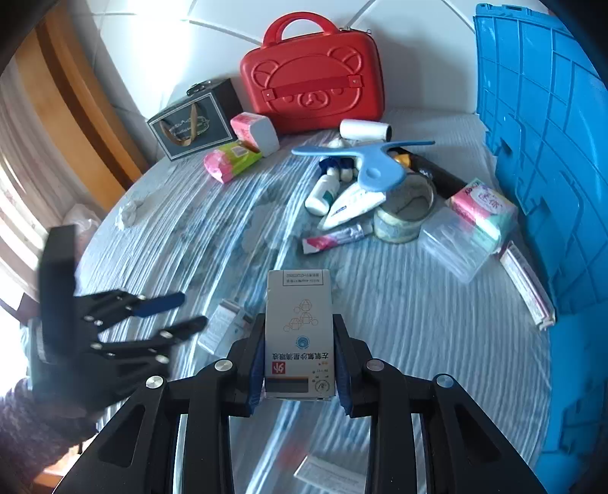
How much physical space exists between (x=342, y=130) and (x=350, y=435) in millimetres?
490

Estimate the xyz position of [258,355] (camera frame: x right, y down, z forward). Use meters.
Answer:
(-0.016, 0.038, 0.086)

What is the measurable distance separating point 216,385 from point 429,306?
0.22 m

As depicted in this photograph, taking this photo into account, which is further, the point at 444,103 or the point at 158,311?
the point at 444,103

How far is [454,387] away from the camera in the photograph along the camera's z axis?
2.22 inches

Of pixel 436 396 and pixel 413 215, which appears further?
pixel 413 215

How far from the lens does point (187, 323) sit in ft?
0.59

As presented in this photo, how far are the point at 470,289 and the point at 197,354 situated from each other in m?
0.33

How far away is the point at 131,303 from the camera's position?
182mm

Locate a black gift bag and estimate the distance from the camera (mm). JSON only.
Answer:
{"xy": [194, 125], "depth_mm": 530}

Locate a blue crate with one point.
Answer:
(551, 152)

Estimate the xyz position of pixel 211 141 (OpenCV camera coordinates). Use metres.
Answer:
(-0.258, -0.347, 0.592)

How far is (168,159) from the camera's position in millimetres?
700

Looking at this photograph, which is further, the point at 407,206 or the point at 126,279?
the point at 126,279

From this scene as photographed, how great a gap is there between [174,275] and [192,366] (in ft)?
0.51

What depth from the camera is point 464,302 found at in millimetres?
204

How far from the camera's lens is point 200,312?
285 millimetres

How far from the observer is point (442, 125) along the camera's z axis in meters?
0.41

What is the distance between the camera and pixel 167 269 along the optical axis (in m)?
0.35

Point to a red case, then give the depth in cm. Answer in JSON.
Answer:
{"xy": [315, 84], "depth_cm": 37.3}
